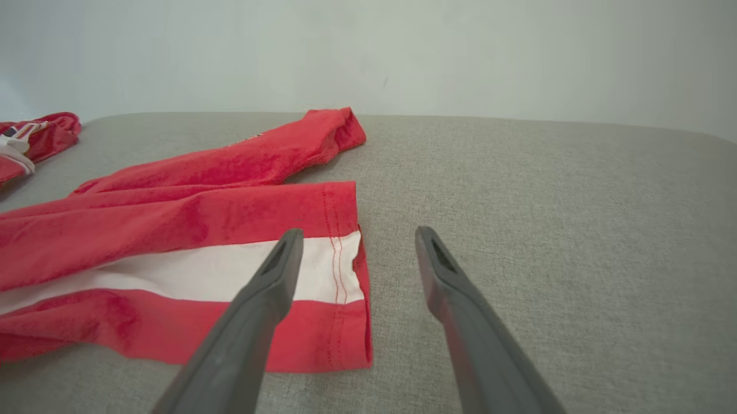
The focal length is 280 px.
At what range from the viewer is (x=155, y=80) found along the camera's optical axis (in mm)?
632

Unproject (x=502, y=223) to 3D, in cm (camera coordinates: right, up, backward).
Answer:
(9.6, 0.4, -20.4)

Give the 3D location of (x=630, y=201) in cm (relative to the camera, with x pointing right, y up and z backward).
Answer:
(20.3, 2.1, -21.4)

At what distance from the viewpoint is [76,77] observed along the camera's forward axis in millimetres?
684

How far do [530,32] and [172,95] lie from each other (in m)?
0.741

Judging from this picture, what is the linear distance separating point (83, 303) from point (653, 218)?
0.382 meters

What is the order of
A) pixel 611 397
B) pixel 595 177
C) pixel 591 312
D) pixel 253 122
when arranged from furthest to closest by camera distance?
pixel 253 122, pixel 595 177, pixel 591 312, pixel 611 397

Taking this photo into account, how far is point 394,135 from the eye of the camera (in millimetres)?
320

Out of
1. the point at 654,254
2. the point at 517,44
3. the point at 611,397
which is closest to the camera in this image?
the point at 611,397

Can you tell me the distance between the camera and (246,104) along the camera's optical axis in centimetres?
61.3

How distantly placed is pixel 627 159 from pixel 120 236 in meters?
0.416

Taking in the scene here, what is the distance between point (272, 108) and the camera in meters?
0.602

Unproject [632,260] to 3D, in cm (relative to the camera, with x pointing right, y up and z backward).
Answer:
(16.7, -2.0, -17.4)

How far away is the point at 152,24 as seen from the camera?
55.0 centimetres

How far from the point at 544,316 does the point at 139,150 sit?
44.8 centimetres

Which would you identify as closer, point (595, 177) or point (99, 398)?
point (99, 398)

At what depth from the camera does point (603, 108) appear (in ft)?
1.482

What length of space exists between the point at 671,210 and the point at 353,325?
25.2 cm

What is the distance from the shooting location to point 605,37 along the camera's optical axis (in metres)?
0.395

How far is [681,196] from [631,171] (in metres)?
0.042

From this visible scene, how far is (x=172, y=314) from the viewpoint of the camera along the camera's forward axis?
158mm

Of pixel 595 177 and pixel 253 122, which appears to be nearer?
pixel 595 177
